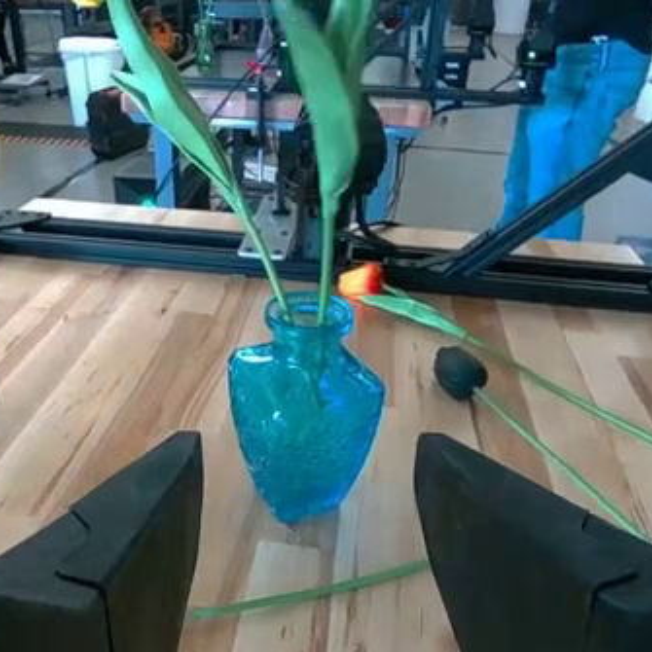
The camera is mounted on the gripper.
If I drew a straight line from the blue vase near column 304, row 390 to the green stem near column 213, row 612, how long would it be in centimetres?
about 12.1cm
Grasp planning: width of the blue vase in centimetres?
about 8.2cm
